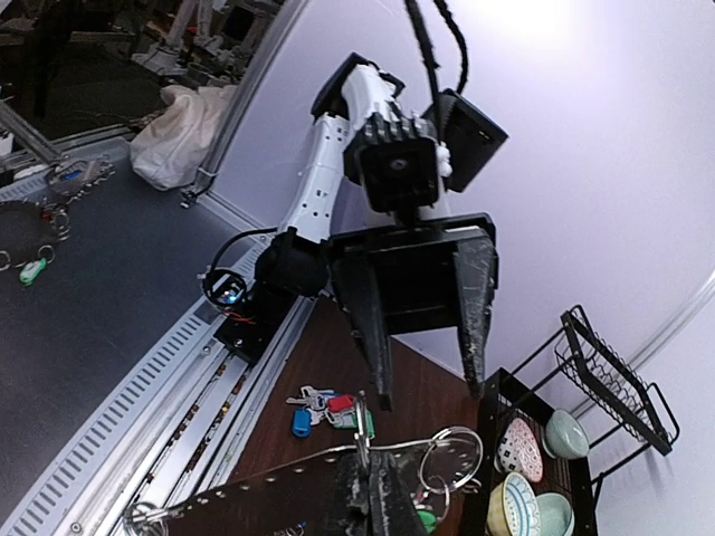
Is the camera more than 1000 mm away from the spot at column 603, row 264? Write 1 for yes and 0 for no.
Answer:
0
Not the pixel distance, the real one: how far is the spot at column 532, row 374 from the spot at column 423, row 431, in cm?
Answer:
Roughly 37.6 cm in a straight line.
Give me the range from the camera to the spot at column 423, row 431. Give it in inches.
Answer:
Depth: 22.0 in.
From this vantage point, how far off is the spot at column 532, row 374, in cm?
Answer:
About 79.2 cm from the camera.
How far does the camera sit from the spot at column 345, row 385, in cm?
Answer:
Roughly 54.8 cm.
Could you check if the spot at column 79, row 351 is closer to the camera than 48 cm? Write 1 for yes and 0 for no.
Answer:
1
